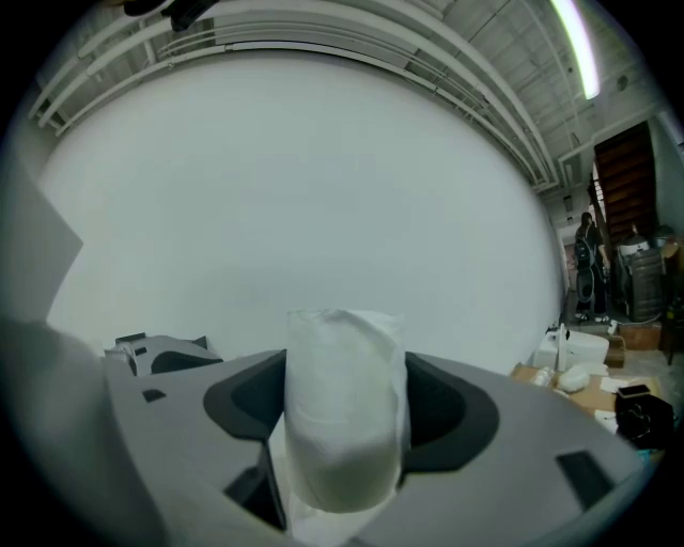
In this image, the depth of the spot at <359, 268> is roughly 33.7 centimeters.
From where the picture was taken, the spot at <320, 206> is about 32.9 centimeters away.
The direct distance between the spot at <469, 149> and the spot at <320, 206> works out to 90.7 centimeters.
From the spot at <298, 260> to the spot at <402, 249> it is 24.4 centimeters.
The range from the camera to the spot at <402, 249> is 37.8 centimeters.
The estimated depth of the spot at <351, 287> from the camera is 32.6 centimeters.
The camera sees the spot at <298, 260> at a depth of 30.3 centimeters.
